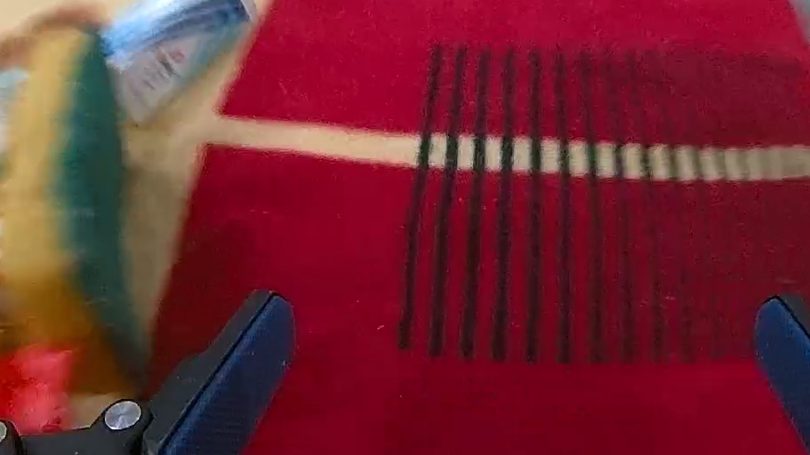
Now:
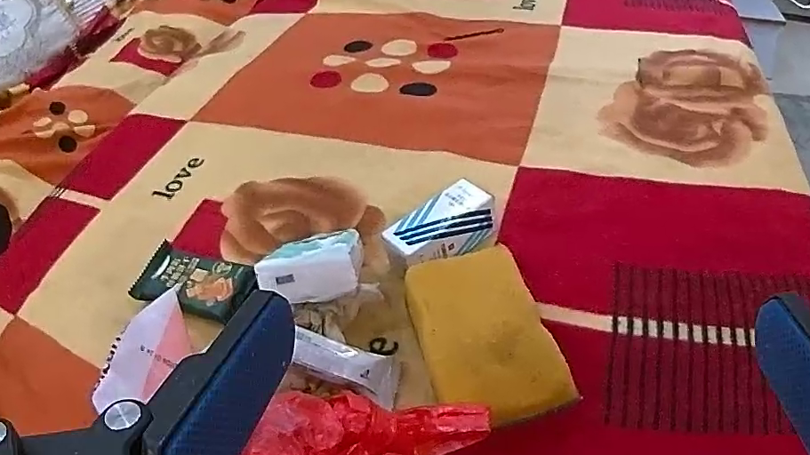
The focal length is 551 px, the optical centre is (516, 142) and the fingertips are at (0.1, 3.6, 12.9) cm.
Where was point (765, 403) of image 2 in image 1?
[701, 301]
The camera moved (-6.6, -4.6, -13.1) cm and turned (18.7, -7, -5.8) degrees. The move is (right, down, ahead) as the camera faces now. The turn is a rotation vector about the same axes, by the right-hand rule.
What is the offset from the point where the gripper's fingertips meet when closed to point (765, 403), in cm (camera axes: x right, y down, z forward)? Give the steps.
Same point in image 1: (701, 301)
Lens distortion: too large to triangulate
Depth ~ 24.4 cm
Right of the camera ~ 13.0 cm
Down from the camera ~ 13.7 cm
From the fingertips = (right, down, depth) - fingertips = (13.0, 13.7, 24.4) - (0.1, 3.6, 12.9) = (12.9, 10.1, 11.5) cm
Between the fingers? no
